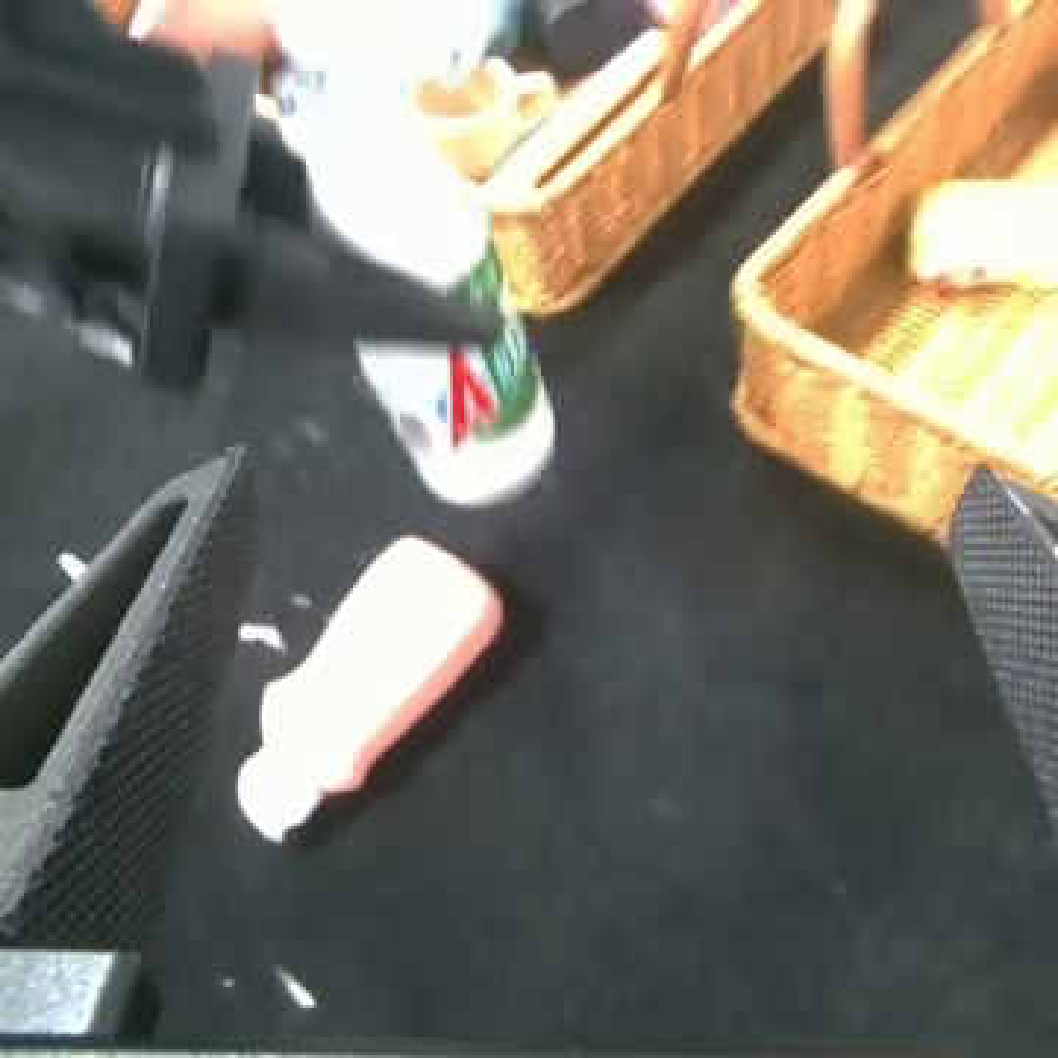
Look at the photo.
Planning a pinch grasp on the pink bottle at pixel column 412, row 627: how wide is it, in cm? Round it. Reply in plain English. Answer: The real-world width of the pink bottle at pixel column 412, row 627 is close to 5 centimetres.
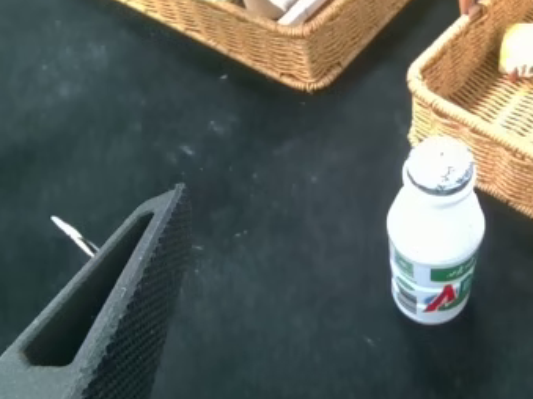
Planning a pinch grasp on the white bottle at pixel column 434, row 214: how wide is it, in cm? Round it. Reply in plain English. Answer: The real-world width of the white bottle at pixel column 434, row 214 is close to 5 centimetres.
